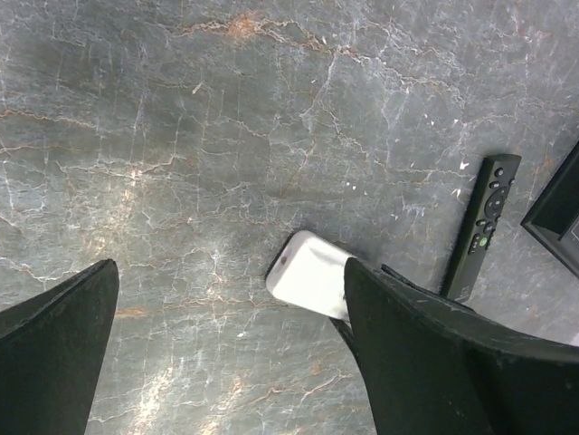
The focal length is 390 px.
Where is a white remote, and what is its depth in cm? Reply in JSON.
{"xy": [304, 276], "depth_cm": 26.4}
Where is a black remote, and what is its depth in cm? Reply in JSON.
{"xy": [498, 165], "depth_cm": 32.3}
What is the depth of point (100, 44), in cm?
16.7
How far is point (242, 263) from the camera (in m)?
0.255
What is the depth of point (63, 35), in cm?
16.0
